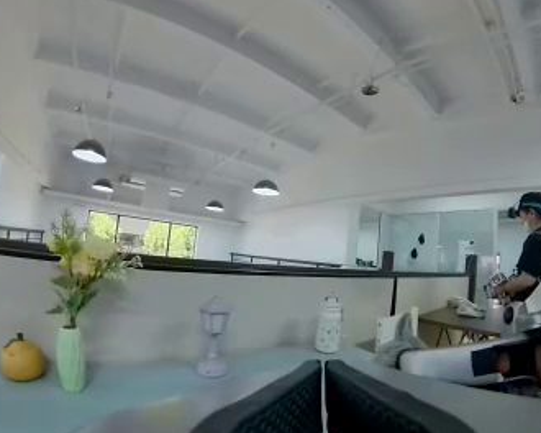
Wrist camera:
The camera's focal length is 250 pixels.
Question: Tell me which of the spot at pixel (184, 215) and the spot at pixel (187, 86) is more distant from the lens.
(a) the spot at pixel (187, 86)
(b) the spot at pixel (184, 215)
Answer: (b) the spot at pixel (184, 215)

Question: Where along the depth axis is the spot at pixel (200, 186), counting from the camera?
(a) 586 centimeters
(b) 276 centimeters
Answer: (a) 586 centimeters

Question: I'd like the distance from the camera to the spot at pixel (243, 146).
(a) 535 centimeters
(b) 295 centimeters
(c) 163 centimeters
(d) 971 centimeters
Answer: (a) 535 centimeters

Question: When you look at this photo, can you tell me which of the two, the spot at pixel (130, 204) or the spot at pixel (309, 46), is positioned farther away from the camera that took it?
(a) the spot at pixel (309, 46)
(b) the spot at pixel (130, 204)
Answer: (b) the spot at pixel (130, 204)

Question: How far from the camera would you say the spot at pixel (518, 107) is?
(a) 2180 centimeters
(b) 1020 centimeters
(c) 223 centimeters
(d) 477 centimeters
Answer: (c) 223 centimeters

Question: what's the real distance the spot at pixel (518, 107) to the spot at pixel (187, 86)
(a) 309 centimeters
(b) 810 centimeters
(c) 500 centimeters
Answer: (c) 500 centimeters

